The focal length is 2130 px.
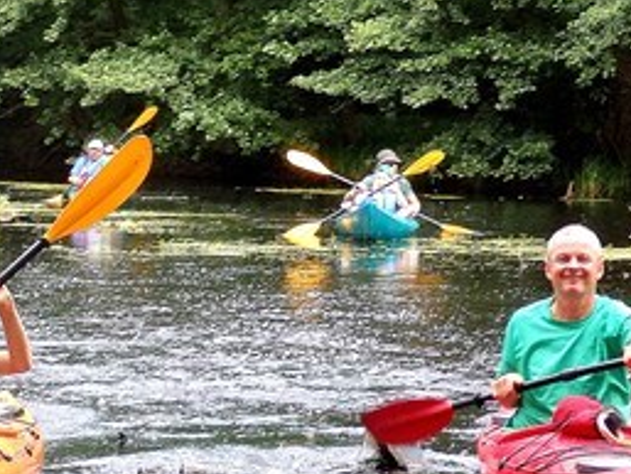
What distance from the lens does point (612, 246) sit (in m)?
18.6

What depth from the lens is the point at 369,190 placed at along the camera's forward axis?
19281 mm

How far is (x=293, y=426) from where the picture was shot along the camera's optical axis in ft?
30.6

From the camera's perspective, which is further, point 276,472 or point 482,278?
point 482,278

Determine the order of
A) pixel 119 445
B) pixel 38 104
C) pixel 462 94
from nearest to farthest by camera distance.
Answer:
pixel 119 445, pixel 462 94, pixel 38 104

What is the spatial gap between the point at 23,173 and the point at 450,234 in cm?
1576

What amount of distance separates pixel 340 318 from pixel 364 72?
49.0 ft

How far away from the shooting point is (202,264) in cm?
1663

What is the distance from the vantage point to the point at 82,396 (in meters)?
10.1

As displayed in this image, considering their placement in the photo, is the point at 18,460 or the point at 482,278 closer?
the point at 18,460

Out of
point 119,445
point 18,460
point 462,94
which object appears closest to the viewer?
point 18,460

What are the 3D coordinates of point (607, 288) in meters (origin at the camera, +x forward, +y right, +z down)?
(14.68, 1.99, 0.35)

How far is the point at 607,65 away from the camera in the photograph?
2465cm

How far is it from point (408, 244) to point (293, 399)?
9.21 metres

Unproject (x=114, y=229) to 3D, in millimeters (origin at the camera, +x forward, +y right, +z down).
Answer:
(20696, -1959, -72)

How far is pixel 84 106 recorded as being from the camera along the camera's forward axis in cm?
3161

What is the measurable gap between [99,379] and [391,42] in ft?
54.3

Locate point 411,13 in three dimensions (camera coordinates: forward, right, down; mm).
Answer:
(27097, 1209, -2828)

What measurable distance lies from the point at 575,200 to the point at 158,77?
21.5 ft

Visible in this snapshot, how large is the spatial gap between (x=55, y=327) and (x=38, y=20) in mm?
19987

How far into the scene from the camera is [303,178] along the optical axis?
3075 centimetres

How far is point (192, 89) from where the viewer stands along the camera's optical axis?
3021 centimetres
